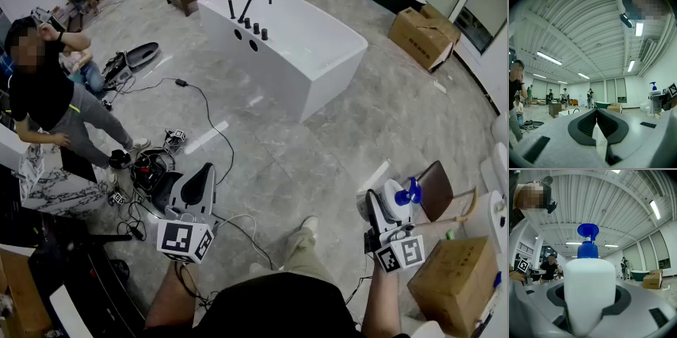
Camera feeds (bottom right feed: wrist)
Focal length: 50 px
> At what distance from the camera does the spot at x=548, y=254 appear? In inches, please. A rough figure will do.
233 in
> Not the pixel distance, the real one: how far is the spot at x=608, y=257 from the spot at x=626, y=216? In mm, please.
5059 mm
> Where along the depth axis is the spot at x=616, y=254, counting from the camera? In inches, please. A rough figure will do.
197 in
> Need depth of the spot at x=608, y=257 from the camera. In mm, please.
6130 mm
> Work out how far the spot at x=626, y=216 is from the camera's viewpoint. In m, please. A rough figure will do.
1.48 m
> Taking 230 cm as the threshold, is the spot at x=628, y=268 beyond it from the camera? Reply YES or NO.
YES
